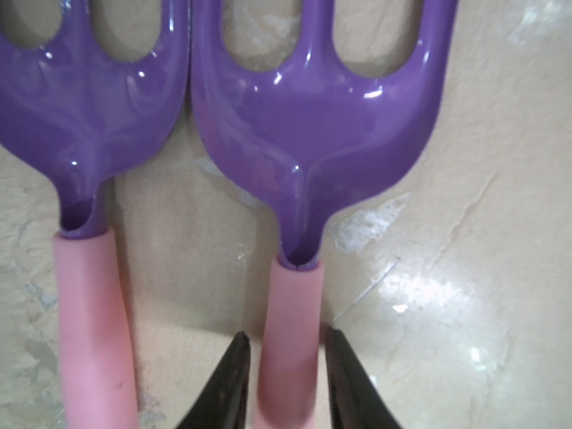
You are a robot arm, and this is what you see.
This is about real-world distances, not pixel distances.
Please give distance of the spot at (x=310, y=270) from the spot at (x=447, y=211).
5.1 cm

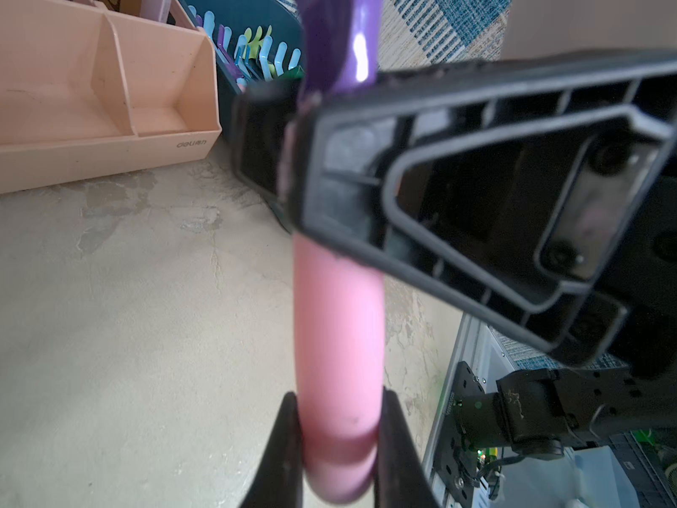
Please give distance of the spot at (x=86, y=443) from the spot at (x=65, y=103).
22.2 cm

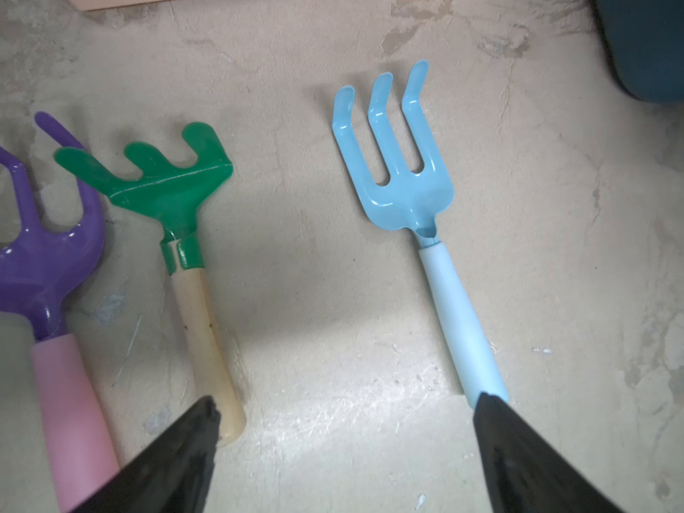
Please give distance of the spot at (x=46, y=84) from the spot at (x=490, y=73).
28.6 cm

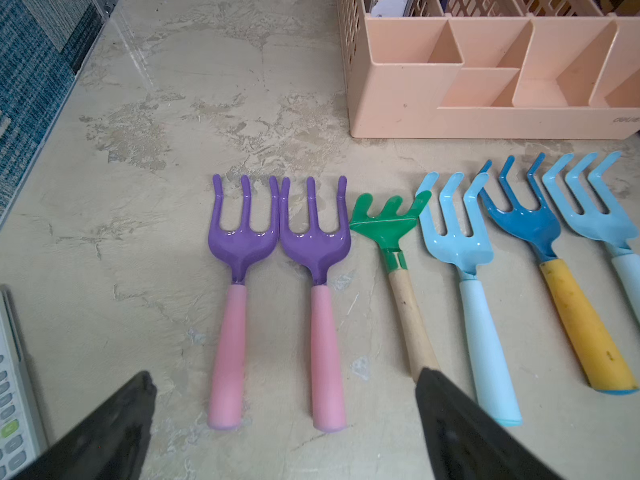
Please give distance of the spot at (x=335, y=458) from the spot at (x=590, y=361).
21.8 cm

